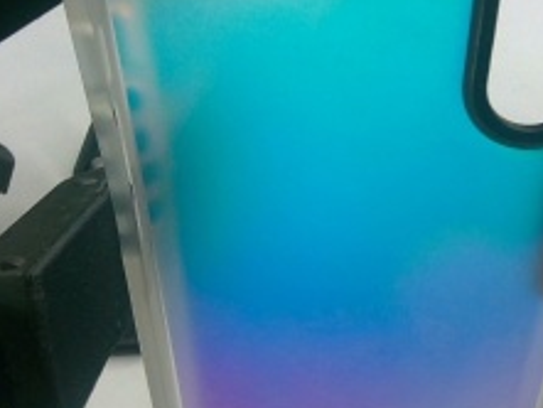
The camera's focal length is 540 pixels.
Kindly provide the distance between the spot at pixel [259, 278] and the iridescent phone case at [359, 234].
around 0.017 m
Could you work out the distance between the spot at pixel [197, 131] and the spot at pixel [394, 40]?
around 0.028 m
Need depth of the iridescent phone case at [359, 234] from the camera.
around 0.079 m
Estimate the camera's range to the spot at pixel [328, 148].
around 0.073 m
From this vantage point, how far off is the spot at pixel [259, 278]?
around 0.083 m
What's the camera depth reading for the spot at pixel [197, 131]?
around 0.073 m
If I'm looking through this camera, how far away is the spot at pixel [416, 239]?
around 0.079 m
Depth reading at the spot at pixel [394, 40]?
around 0.065 m
